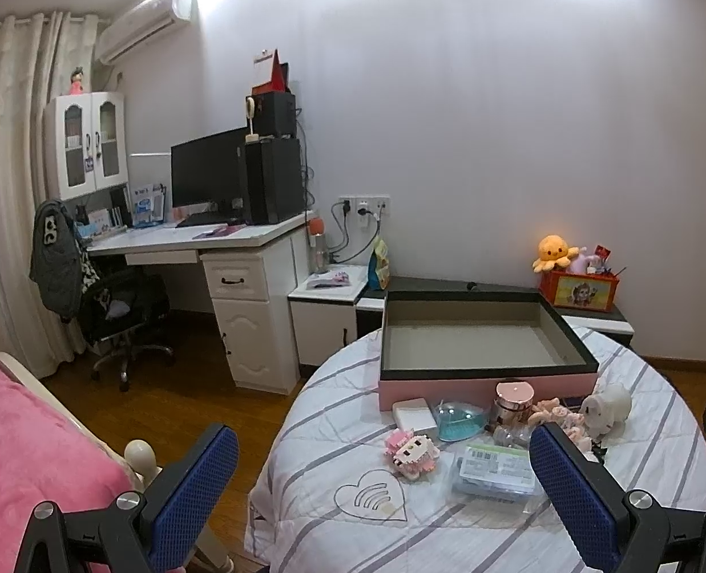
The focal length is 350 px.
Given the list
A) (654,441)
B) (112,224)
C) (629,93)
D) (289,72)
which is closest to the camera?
(654,441)

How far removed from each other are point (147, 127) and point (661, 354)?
3.397m

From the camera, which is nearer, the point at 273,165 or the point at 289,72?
the point at 273,165

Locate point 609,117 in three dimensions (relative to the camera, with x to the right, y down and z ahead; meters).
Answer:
(1.104, -0.801, 1.124)

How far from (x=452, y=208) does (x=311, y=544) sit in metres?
1.482

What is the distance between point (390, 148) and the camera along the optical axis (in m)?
1.508

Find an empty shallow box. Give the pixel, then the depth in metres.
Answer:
[484, 342], 0.521 metres

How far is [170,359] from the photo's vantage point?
6.051 ft

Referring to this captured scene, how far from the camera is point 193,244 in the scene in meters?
1.350

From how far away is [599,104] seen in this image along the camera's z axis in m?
1.121

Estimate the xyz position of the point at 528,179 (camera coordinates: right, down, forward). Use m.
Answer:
(0.757, -0.489, 1.363)

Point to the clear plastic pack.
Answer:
(495, 468)

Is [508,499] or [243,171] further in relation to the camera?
[243,171]

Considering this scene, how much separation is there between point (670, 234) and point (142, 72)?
3215 millimetres

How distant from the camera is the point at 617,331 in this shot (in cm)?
109.4

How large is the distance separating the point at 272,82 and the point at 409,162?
708mm

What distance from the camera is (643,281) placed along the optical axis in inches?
51.26

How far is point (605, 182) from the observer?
123.7 cm

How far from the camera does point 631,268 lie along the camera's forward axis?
1.310m
